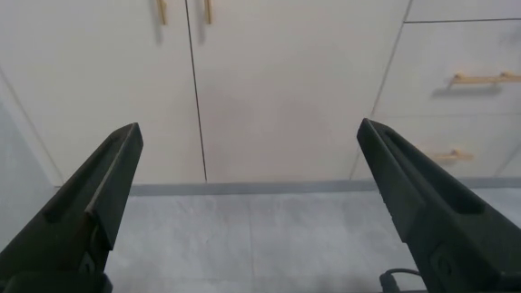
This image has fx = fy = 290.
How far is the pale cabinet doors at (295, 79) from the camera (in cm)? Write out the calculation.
Physical size ≈ 40.7 cm
Edge pixels: (196, 79), (379, 79)
Apparent size = 379 − 196 = 183 px
Distance = focal length × physical size / apparent size = 290 × 40.7 / 183 = 64.5 cm
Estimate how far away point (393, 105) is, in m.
0.697
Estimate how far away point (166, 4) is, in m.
0.538
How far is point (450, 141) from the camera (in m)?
0.787
